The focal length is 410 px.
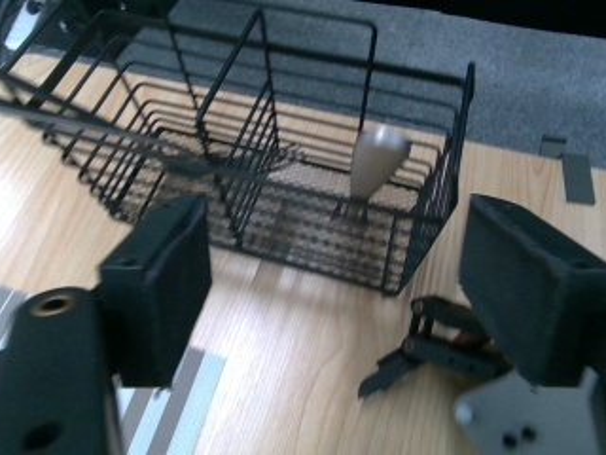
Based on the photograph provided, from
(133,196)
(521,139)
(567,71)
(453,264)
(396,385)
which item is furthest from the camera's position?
(567,71)

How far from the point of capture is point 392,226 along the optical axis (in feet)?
0.880

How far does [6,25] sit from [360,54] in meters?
1.163

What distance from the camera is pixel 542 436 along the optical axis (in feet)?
0.430

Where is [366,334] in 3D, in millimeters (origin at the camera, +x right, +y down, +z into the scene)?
(41, 70, 267)

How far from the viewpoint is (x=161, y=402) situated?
0.833 feet

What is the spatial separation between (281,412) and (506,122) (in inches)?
42.66

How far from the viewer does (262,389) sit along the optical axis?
25.6cm

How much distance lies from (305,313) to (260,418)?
6.9 cm

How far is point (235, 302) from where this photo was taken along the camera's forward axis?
0.280 m

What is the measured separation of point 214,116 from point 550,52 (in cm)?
123.2

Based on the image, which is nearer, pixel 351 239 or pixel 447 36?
pixel 351 239

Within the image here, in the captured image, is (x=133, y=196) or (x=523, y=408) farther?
(x=133, y=196)

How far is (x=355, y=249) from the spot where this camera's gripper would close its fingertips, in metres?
0.181

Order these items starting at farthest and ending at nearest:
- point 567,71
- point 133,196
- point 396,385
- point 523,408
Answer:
point 567,71, point 133,196, point 396,385, point 523,408

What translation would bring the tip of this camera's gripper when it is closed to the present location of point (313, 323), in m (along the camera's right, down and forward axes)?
(-0.005, 0.061, 0.161)

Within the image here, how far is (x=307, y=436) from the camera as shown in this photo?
0.800 feet

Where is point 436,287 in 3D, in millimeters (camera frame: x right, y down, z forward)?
(90, 40, 276)

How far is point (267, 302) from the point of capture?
0.279 meters

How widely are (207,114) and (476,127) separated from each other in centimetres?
93.1

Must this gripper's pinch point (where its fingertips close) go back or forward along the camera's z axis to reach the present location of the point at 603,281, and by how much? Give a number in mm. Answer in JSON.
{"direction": "back", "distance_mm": 45}

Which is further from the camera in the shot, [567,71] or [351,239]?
[567,71]

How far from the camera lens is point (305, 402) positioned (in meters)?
0.252

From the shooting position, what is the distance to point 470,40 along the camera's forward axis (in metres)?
1.225

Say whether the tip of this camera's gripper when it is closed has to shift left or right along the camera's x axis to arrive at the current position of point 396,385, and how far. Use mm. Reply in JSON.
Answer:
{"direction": "right", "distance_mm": 47}

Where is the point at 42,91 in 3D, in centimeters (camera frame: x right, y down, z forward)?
(-12.4, -6.4, 19.6)

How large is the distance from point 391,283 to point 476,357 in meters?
0.084
